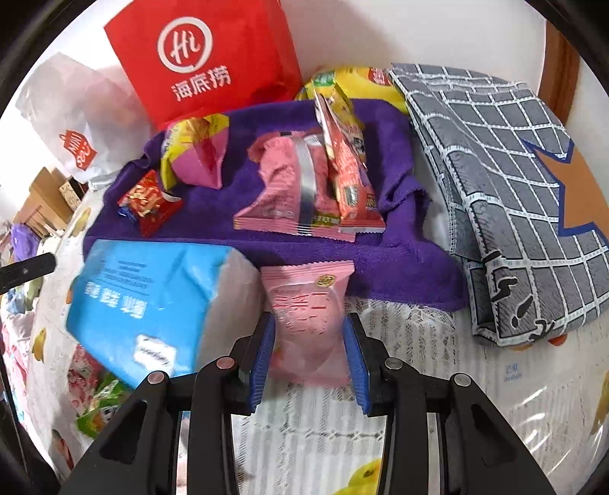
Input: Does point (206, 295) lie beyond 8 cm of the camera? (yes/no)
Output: Yes.
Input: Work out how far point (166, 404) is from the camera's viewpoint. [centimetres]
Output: 5.5 cm.
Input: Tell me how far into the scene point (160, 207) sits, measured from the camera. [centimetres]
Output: 19.8 cm.
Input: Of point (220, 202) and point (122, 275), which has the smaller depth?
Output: Point (122, 275).
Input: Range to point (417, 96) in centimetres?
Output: 15.9 cm.
